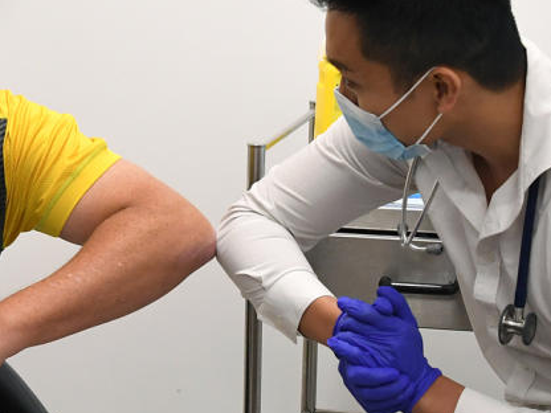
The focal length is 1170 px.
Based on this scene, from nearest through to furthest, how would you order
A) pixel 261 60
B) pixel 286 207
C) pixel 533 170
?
1. pixel 533 170
2. pixel 286 207
3. pixel 261 60

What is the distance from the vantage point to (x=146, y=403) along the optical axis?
248 centimetres

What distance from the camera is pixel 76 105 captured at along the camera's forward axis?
7.75ft

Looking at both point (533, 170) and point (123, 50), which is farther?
point (123, 50)

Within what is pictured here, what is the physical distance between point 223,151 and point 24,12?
489 mm

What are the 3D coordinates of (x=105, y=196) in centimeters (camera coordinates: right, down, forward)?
(-23, -1, 157)

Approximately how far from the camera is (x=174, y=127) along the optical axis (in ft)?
7.64

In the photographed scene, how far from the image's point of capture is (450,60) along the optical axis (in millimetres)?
1314

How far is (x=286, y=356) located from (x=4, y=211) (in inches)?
37.3

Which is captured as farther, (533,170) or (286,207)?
(286,207)

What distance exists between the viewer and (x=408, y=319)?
1425 mm

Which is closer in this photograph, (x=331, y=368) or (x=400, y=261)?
(x=400, y=261)

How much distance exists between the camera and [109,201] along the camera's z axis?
5.12ft

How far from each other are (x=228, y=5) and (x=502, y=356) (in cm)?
102

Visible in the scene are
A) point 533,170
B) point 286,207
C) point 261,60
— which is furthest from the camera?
point 261,60

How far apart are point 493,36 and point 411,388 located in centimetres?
41

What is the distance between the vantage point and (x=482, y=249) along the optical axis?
143cm

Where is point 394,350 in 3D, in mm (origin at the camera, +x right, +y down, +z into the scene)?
(139, 169, 1385)

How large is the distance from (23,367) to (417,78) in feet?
4.80

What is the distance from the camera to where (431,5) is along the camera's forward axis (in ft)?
4.24

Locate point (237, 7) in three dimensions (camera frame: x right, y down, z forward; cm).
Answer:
(-7, -38, 225)

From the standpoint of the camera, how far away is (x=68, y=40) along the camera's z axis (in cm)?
233

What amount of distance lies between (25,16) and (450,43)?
1253 millimetres
